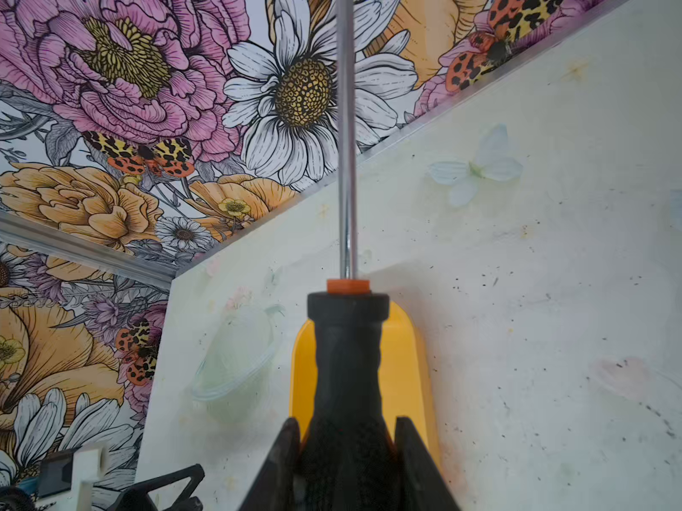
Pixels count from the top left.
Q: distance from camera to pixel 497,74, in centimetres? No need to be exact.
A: approximately 40 cm
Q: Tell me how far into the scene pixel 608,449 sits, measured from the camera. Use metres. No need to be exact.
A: approximately 0.22 m
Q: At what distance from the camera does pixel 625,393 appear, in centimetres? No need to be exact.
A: approximately 22 cm
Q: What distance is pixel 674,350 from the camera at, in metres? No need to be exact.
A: approximately 0.22 m
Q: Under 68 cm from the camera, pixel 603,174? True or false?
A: true
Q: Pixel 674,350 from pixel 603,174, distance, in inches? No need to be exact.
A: approximately 6 in
